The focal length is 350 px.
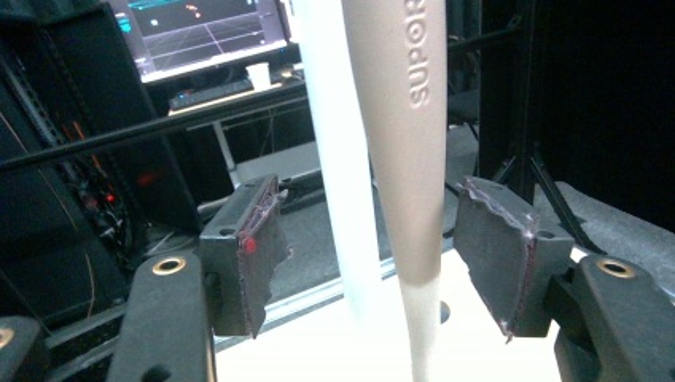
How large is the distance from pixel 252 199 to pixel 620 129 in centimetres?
149.6

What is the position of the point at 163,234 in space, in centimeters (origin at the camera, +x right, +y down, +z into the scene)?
(-92.9, 23.1, 183.3)

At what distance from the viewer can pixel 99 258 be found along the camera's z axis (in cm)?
130.1

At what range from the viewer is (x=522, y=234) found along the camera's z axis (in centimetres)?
7.5

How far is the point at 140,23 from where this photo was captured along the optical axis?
48.79 inches

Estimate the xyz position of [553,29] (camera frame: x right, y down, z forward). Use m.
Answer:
(0.772, -0.580, 1.227)

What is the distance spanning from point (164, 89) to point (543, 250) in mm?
1518

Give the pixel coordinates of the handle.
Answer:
(409, 120)

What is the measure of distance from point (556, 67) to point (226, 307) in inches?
60.69

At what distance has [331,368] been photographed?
0.42 meters

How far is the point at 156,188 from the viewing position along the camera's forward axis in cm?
164.7

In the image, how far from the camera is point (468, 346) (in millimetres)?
413

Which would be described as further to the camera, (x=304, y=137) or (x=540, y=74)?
(x=304, y=137)

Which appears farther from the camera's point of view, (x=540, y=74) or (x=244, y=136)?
(x=244, y=136)

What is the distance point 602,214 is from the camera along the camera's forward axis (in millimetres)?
1501

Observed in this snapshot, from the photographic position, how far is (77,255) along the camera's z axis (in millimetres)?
1266

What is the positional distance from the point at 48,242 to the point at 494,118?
1761 mm

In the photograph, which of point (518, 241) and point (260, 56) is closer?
point (518, 241)
